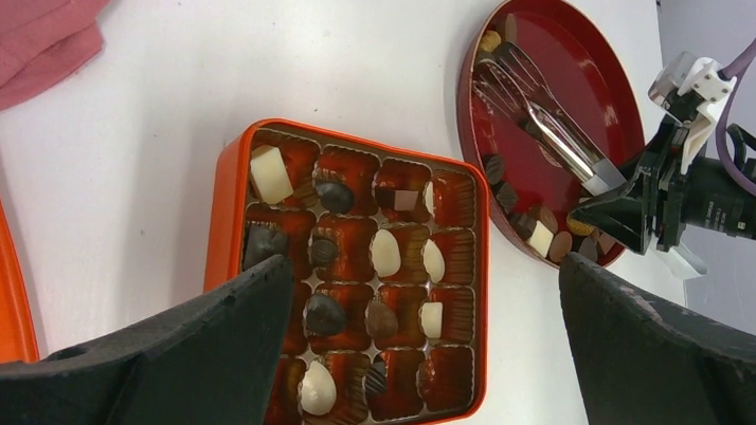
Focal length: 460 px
Distance from the end of the fingers to the orange box at (431, 392), please.
Answer:
20.0 centimetres
